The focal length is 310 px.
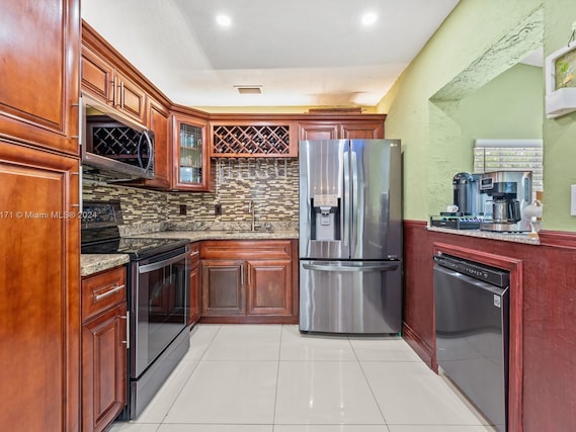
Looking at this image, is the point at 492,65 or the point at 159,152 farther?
the point at 159,152

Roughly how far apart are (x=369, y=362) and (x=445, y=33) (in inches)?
93.7

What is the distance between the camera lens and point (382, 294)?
2.77 metres

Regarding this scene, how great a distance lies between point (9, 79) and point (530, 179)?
2.39 meters

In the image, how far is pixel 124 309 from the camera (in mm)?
1616

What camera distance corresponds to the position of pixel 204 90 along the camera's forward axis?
3.32m

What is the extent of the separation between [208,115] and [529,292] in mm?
3140

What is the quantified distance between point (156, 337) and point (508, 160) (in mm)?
3006

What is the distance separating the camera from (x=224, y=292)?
3066mm

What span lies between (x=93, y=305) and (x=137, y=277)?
0.32 m

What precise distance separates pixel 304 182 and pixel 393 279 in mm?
1179

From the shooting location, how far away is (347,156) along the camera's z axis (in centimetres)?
274

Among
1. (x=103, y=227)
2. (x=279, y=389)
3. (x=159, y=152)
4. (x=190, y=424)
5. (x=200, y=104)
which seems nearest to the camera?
(x=190, y=424)

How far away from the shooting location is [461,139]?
2408 millimetres

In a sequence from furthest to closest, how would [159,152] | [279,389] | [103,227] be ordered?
[159,152] > [103,227] > [279,389]

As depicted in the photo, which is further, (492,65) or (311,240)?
(311,240)

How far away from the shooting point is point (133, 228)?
291 cm

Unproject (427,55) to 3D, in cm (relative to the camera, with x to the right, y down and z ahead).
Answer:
(106, -123, 236)

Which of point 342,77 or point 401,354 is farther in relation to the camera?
point 342,77

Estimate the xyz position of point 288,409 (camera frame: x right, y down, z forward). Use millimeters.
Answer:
(0, 1098, 1768)

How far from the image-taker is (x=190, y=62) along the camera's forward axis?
2.70 metres

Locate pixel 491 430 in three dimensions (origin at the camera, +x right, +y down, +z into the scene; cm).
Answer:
(105, 111, 159)

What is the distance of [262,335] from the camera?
283cm
